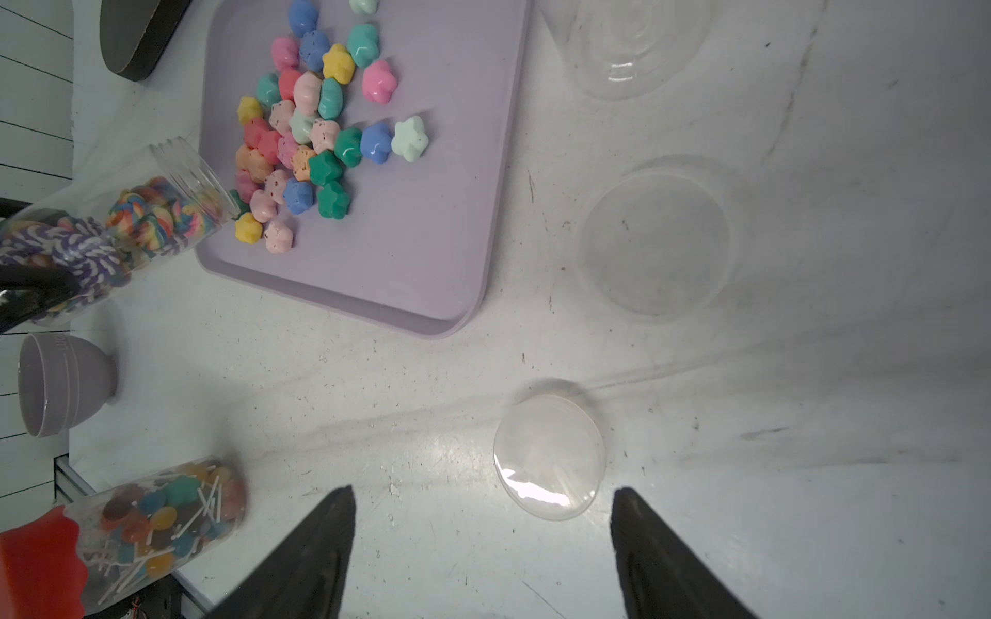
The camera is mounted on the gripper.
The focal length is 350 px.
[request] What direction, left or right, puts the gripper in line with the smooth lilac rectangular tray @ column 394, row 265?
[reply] Left, no doubt.
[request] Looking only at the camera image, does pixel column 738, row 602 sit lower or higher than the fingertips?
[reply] Pixel column 738, row 602 is lower in the camera image.
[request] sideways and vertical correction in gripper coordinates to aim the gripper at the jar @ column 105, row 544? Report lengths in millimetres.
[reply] It's 260 millimetres left and 154 millimetres down.
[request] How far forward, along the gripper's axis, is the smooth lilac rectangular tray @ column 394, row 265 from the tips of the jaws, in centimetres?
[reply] Approximately 15.4 centimetres.
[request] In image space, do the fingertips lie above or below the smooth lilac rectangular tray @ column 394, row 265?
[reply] The fingertips appear below the smooth lilac rectangular tray @ column 394, row 265 in the camera image.
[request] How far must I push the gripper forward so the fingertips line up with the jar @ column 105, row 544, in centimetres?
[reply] 8.0 centimetres from the fingertips.
